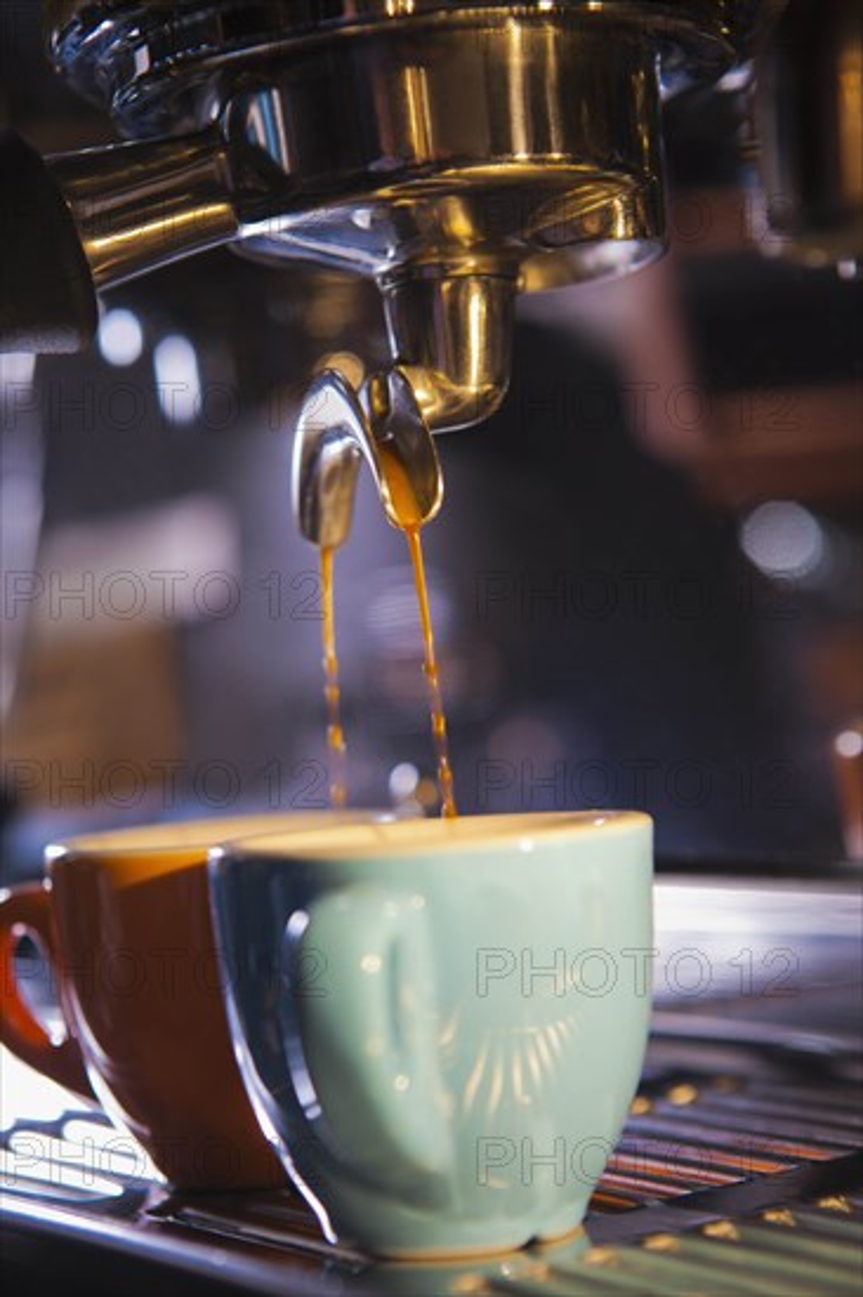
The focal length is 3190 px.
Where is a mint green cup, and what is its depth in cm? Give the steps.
Position in the image: (442, 1019)
Endpoints: (442, 821), (442, 1255)
Apparent span = 1255 - 821 = 434 px
Real span ≈ 5.9 cm
Depth = focal length × real span / apparent span = 3190 × 5.9 / 434 = 43.4 cm
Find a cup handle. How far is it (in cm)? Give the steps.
Position in the image: (369, 1034)
Endpoints: (347, 887), (390, 1182)
Apparent span = √((390 - 347)² + (1182 - 887)²) = 298 px
Real span ≈ 4.0 cm
Depth = focal length × real span / apparent span = 3190 × 4.0 / 298 = 42.8 cm
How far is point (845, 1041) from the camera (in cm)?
54.2
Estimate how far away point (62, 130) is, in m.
0.581
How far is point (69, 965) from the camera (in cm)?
49.4
